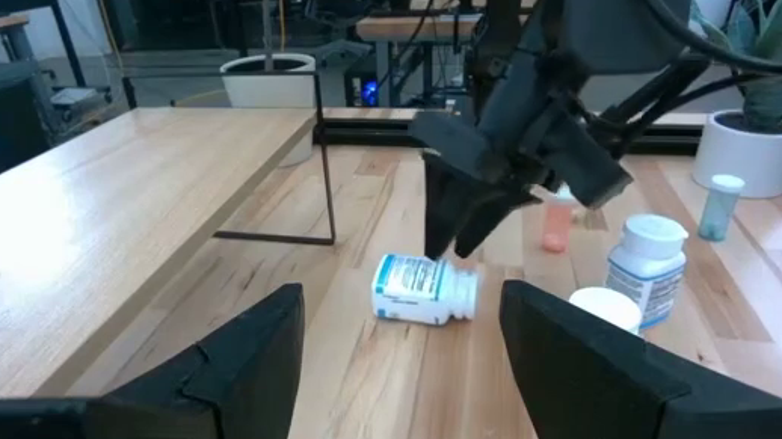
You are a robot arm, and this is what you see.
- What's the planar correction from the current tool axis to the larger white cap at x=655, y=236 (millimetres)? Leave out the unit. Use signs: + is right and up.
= [+205, -75]
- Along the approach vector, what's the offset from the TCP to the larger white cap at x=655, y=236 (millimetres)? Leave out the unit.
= 229
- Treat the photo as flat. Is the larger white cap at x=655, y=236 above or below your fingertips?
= above
